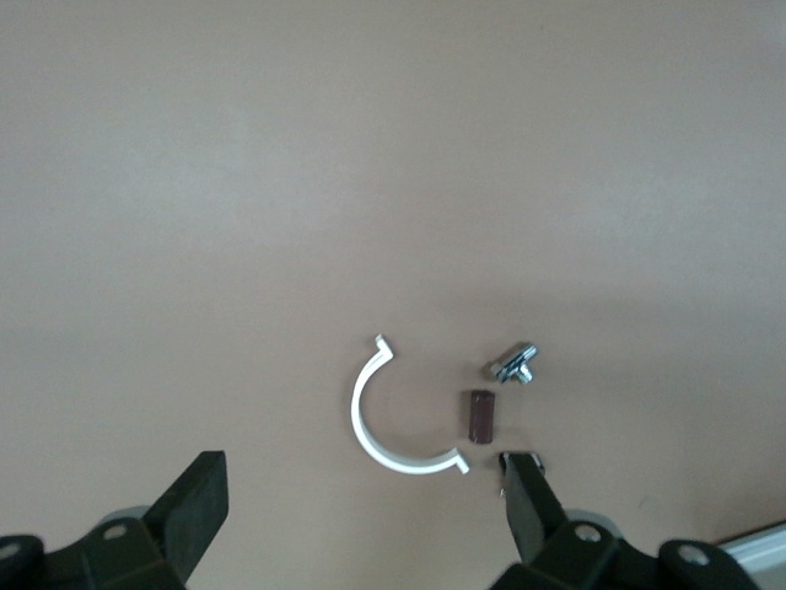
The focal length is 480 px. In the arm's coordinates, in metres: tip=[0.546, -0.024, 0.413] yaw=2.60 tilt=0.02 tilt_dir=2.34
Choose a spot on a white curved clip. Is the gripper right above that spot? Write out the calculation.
White curved clip: at (394, 461)
Spot straight below the gripper: (381, 319)
Error right in the image: about 0.012 m
Error up in the image: about -0.174 m
Image right, in the arm's axes = (cos(yaw), sin(yaw)) = (cos(2.60), sin(2.60)) = (-0.857, 0.516)
Image up, in the arm's axes = (-sin(yaw), cos(yaw)) = (-0.516, -0.857)
Move = error right * image right + error up * image up = 0.012 * (-0.857, 0.516) + (-0.174) * (-0.516, -0.857) = (0.080, 0.155) m
Target = tip + move = (0.546, -0.024) + (0.080, 0.155) = (0.626, 0.131) m
Distance to move = sqrt(0.080^2 + 0.155^2) = 0.174 m
Lined up (within 0.02 m)? 0.174 >= 0.02, so no
